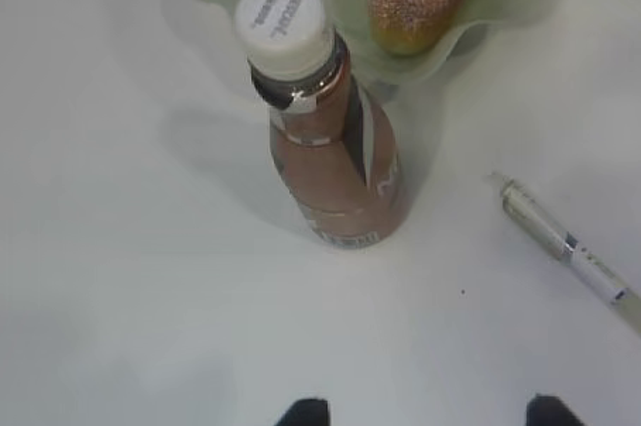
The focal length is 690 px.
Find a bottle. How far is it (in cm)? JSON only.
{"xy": [335, 157], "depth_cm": 29.0}
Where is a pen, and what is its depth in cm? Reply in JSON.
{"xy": [520, 206], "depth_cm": 37.2}
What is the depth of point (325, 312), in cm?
37.3
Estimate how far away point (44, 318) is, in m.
0.39
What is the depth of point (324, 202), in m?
0.32
